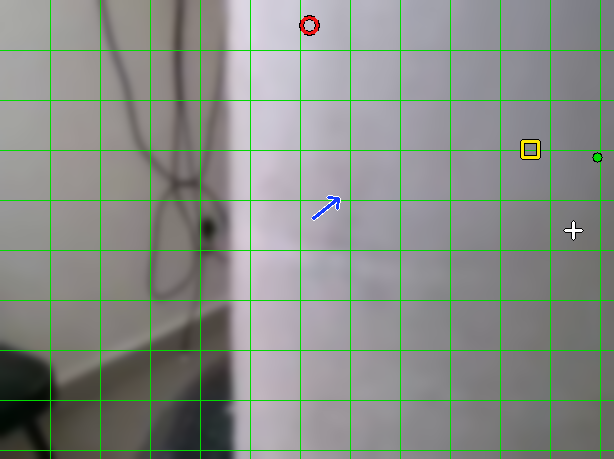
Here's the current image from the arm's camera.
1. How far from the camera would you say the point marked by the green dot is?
49 millimetres
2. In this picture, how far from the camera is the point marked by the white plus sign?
50 millimetres
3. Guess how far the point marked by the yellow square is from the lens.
50 millimetres
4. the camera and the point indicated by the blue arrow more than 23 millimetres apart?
yes
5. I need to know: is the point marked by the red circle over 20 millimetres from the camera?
yes
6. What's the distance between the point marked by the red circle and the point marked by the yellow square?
17 millimetres
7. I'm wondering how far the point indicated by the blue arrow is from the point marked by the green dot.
18 millimetres
